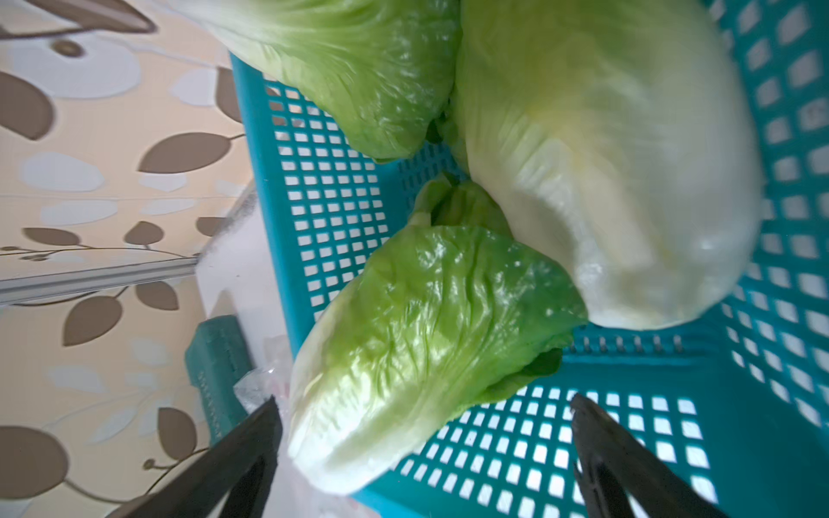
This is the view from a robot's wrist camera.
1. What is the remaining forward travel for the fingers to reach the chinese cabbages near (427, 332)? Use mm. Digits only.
23
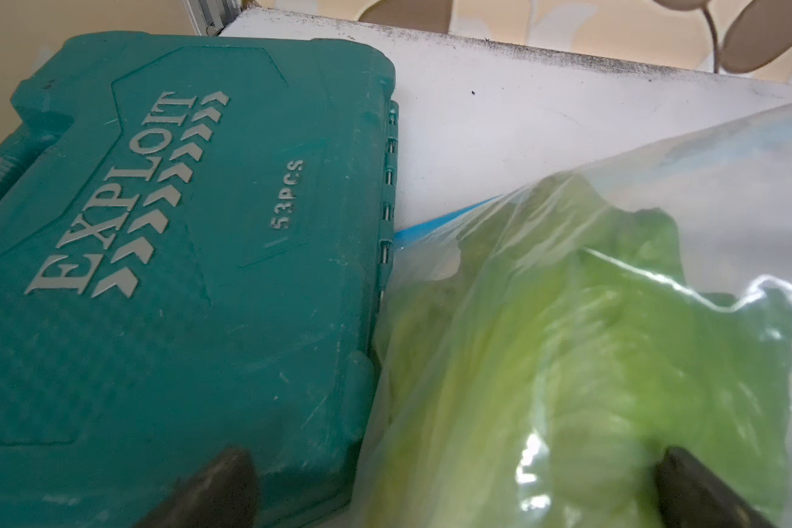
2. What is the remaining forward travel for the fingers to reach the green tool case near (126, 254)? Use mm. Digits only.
69
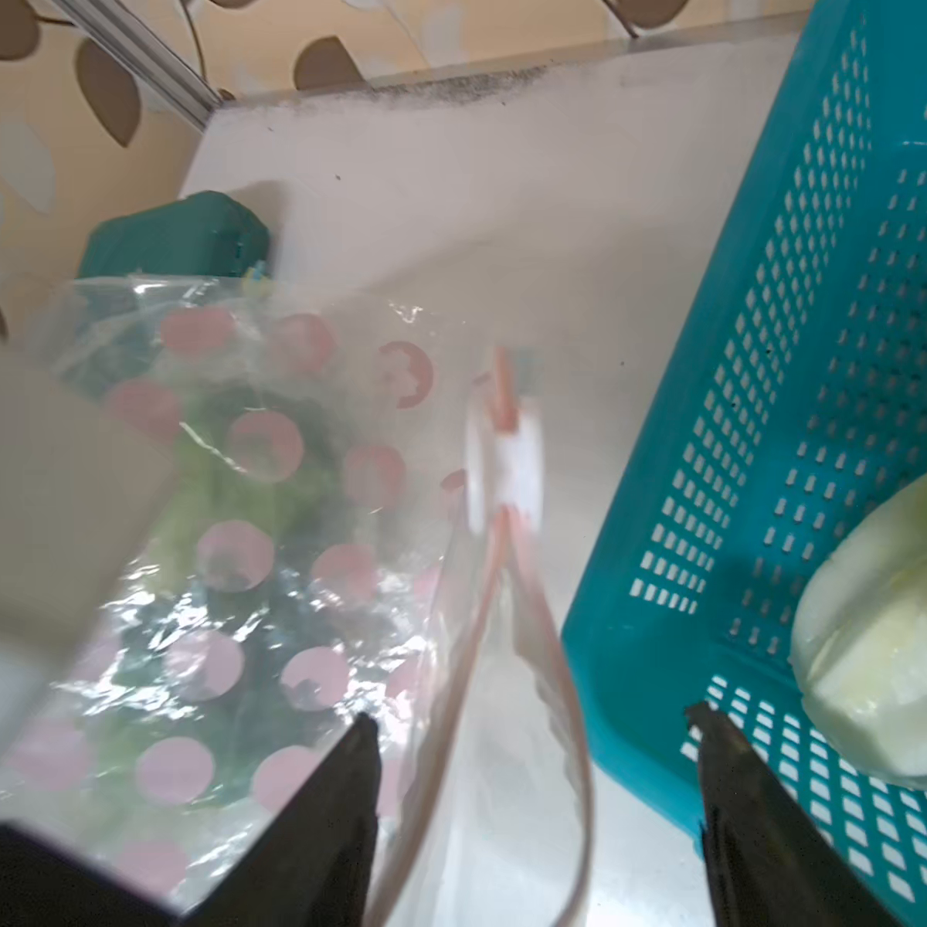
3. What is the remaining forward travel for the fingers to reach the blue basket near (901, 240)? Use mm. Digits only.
228
